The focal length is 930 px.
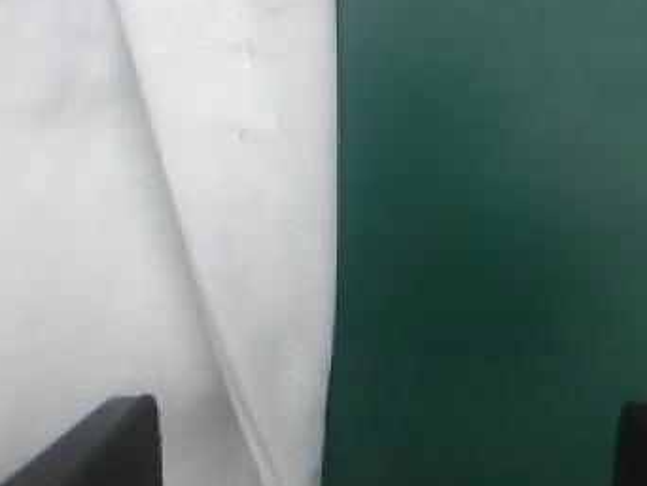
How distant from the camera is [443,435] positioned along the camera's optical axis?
0.198 meters

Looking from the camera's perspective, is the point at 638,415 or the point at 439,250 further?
the point at 439,250

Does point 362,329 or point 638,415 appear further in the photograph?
point 362,329

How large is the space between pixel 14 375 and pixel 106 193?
1.61 inches

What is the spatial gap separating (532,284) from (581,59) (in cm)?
4.7

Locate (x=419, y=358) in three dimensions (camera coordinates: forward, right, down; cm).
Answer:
(19.6, 2.0, 2.4)

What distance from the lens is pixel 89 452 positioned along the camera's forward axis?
103mm

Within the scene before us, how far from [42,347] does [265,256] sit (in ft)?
0.156

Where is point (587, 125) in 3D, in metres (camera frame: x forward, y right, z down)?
(0.185, 0.053, -0.024)

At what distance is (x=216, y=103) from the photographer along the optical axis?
0.602 feet

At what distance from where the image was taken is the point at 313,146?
18.7 centimetres

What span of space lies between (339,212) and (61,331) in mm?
60

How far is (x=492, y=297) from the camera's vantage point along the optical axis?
193 millimetres

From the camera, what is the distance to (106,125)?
0.621ft

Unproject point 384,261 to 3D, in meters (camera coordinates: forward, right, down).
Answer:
(0.193, 0.013, 0.004)

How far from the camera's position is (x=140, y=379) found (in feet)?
0.610

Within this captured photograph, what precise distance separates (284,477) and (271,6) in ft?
0.306

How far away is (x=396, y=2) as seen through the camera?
0.184m

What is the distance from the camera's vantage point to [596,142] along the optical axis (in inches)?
7.30

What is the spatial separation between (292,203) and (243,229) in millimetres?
11
